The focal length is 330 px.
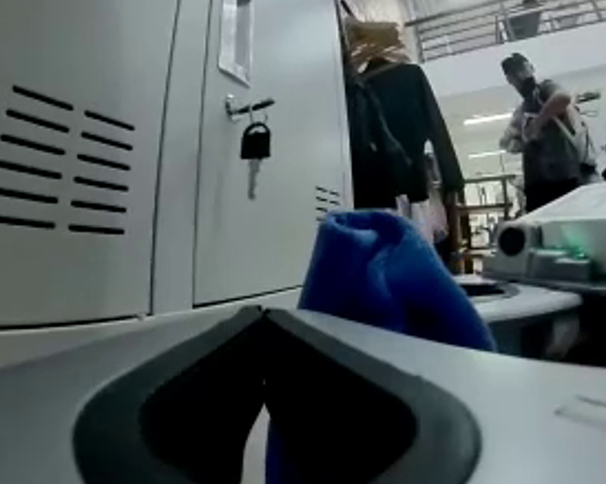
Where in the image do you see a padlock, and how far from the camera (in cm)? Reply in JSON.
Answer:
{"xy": [253, 138], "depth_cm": 20.5}

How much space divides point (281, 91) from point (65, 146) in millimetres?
219

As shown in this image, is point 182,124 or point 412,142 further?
point 412,142

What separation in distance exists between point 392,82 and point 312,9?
3.561 ft

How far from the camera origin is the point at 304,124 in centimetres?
33.0

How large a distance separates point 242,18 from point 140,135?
158 mm

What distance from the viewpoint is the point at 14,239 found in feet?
0.343

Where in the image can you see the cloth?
(390, 275)

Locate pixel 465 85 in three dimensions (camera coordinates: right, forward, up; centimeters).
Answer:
(222.2, 392.4, 196.2)

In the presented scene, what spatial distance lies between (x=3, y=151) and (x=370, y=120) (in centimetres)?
98.4

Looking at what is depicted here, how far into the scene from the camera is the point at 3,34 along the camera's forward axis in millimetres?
85

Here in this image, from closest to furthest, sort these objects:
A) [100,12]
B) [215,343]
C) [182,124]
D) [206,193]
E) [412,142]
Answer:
[215,343], [100,12], [182,124], [206,193], [412,142]

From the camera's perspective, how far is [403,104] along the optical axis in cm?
131.5

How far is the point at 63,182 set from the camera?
0.397 ft

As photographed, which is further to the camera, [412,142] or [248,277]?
[412,142]

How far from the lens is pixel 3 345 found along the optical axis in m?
0.102

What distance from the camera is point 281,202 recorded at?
0.288m

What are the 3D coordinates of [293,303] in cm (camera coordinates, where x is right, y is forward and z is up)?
(-0.8, 30.1, -5.5)

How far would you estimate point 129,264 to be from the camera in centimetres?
15.5
